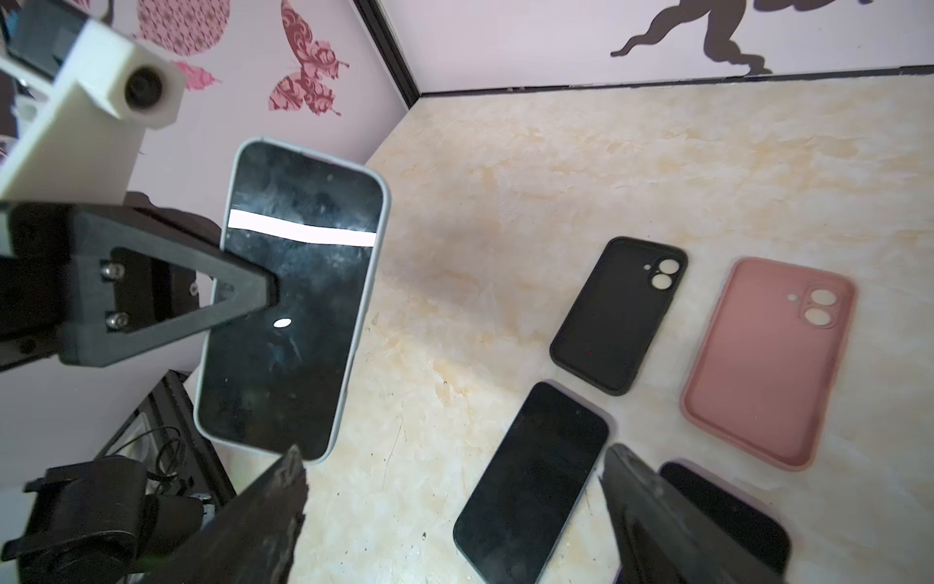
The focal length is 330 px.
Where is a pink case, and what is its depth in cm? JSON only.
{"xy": [768, 358], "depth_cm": 25.0}
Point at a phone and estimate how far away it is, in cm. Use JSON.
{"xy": [293, 299], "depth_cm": 16.2}
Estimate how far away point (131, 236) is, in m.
0.142
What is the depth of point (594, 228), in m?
0.378
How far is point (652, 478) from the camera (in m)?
0.076
